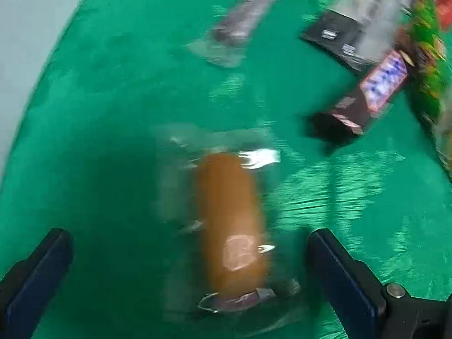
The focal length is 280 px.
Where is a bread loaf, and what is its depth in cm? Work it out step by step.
Position in the image: (228, 198)
Endpoints: (203, 228), (264, 221)
Size in pixels = sqrt((264 - 203)^2 + (228 - 221)^2) = 61 px
True size ≈ 2.4 cm
Depth = focal length * true size / size in pixels = 280 * 2.4 / 61 = 11.0 cm
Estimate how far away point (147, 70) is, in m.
0.15
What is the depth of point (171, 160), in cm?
13.0
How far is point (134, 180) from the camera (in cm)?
12.8
